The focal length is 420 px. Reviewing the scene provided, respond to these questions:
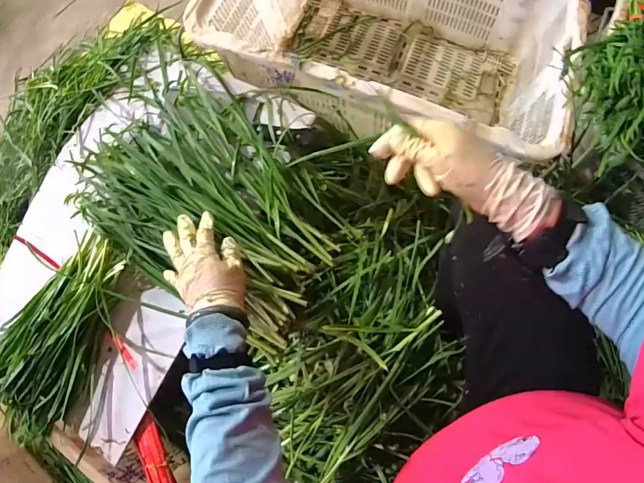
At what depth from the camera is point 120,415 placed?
58.5 centimetres

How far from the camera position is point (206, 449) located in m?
0.355

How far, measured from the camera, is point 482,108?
37.80 inches

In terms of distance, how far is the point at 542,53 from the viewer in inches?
29.19

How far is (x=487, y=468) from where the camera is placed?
0.874 feet

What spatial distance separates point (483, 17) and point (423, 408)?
2.882ft

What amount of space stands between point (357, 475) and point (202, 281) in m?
0.369

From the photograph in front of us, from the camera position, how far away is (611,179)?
2.193 ft

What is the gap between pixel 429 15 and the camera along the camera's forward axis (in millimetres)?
950

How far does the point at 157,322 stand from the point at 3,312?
13.57 inches

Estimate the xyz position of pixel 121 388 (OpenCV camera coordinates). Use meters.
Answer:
(-0.314, 0.241, 0.591)

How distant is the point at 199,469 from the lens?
1.121 ft

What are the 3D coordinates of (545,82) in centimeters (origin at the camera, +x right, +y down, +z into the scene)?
(43.8, -29.4, 69.3)

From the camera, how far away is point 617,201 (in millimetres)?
722

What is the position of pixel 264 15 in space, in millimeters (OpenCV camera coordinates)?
(-127, -507, 851)
